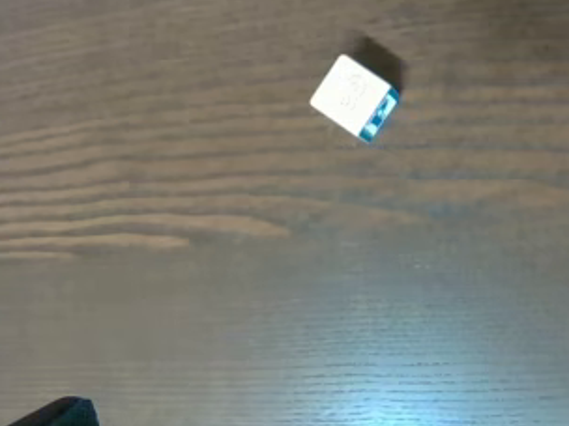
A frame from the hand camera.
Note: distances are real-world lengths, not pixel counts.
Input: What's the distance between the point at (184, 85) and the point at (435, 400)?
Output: 22.5 centimetres
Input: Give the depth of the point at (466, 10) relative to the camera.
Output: 30.6 centimetres
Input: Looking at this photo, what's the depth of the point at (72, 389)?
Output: 38.7 centimetres
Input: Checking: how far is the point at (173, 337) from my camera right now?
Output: 36.3 centimetres
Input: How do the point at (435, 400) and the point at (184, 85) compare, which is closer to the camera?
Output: the point at (435, 400)
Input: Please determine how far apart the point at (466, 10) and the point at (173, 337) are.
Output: 24.4 centimetres
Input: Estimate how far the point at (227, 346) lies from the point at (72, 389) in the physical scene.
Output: 10.6 centimetres
